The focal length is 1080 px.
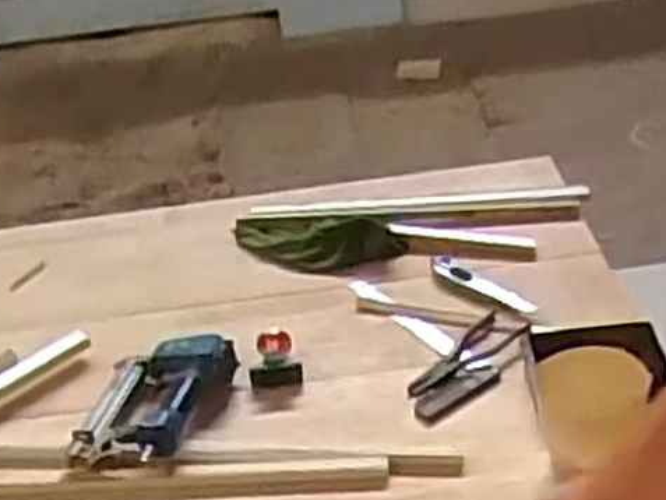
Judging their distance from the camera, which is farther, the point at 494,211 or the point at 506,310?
the point at 494,211

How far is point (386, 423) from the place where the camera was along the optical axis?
1.44m

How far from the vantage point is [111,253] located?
6.195ft

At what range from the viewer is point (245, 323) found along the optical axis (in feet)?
5.52

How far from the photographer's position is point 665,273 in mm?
2486

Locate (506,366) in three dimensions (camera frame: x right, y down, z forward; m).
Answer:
(0.240, 0.162, 1.503)

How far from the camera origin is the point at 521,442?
1.34 meters

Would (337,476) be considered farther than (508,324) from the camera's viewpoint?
No

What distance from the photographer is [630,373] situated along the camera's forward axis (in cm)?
126.1

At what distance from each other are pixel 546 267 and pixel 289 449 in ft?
1.83

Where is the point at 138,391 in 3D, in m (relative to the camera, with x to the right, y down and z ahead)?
(-0.275, 0.201, 1.528)

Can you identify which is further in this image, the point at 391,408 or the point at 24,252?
the point at 24,252

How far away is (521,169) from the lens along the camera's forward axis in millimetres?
1948

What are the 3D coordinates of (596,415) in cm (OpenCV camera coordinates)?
(30.4, 19.1, 125.1)

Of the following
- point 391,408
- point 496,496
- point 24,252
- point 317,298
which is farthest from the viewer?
point 24,252

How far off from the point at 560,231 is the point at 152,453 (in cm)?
79.6

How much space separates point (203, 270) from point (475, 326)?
0.47 meters

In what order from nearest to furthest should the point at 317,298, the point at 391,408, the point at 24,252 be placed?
the point at 391,408 → the point at 317,298 → the point at 24,252

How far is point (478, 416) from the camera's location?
4.652 feet

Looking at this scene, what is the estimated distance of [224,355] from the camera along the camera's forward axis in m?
1.49

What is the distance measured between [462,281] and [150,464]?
580 millimetres

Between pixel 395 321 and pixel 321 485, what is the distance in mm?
349

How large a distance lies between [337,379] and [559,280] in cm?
41.2
